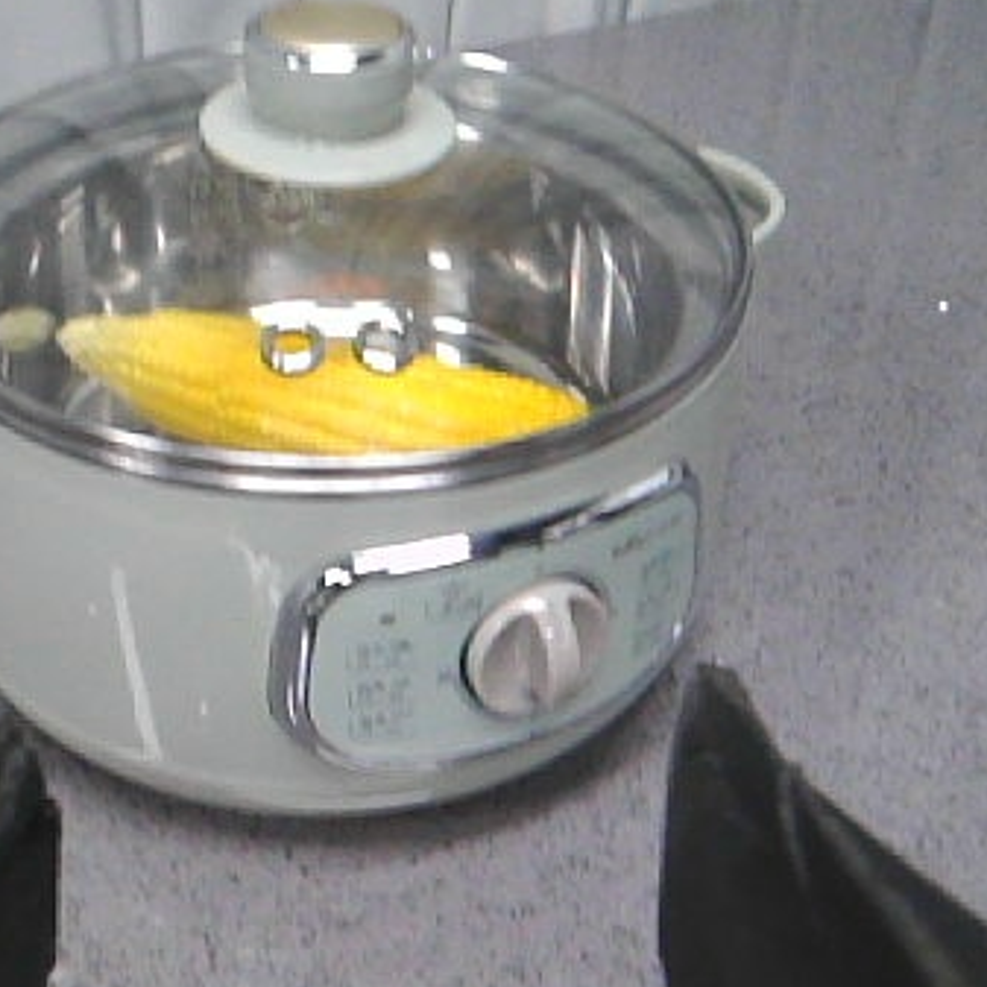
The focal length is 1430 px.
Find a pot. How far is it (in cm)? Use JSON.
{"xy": [262, 619], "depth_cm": 33.6}
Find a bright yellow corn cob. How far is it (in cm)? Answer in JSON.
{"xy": [191, 370], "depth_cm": 43.6}
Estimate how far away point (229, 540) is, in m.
0.33
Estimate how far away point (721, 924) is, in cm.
10.5
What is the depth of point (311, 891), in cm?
39.4
